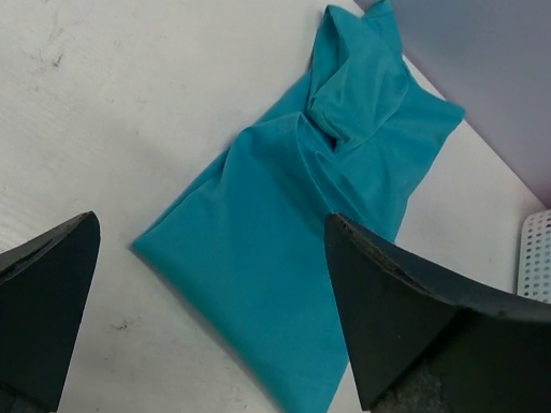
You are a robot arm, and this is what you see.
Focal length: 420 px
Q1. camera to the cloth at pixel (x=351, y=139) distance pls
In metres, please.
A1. It's 0.383 metres away.

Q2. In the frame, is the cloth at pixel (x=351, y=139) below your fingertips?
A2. No.

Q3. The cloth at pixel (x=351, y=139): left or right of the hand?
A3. The answer is right.

